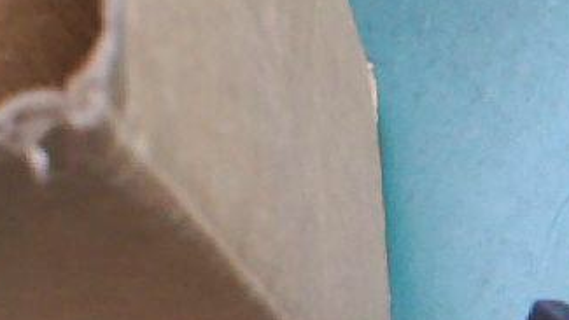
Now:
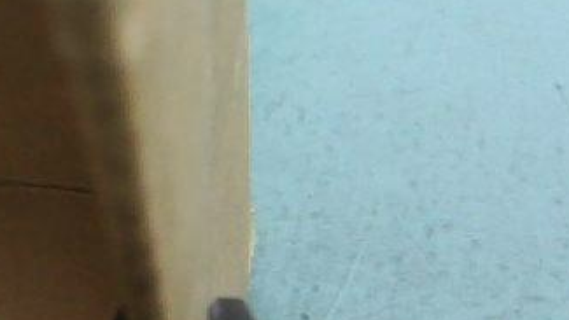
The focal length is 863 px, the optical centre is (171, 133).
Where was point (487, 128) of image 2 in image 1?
out of view
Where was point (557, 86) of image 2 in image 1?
out of view
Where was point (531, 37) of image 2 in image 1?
out of view
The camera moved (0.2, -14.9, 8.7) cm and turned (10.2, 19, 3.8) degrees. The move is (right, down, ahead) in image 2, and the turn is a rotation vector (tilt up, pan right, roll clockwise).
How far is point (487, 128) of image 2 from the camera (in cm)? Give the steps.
Match in image 1: out of view, so can't triangulate
Depth by eye ≈ 28.4 cm
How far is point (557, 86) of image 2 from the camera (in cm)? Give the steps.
Match in image 1: out of view, so can't triangulate
Depth by eye ≈ 29.0 cm
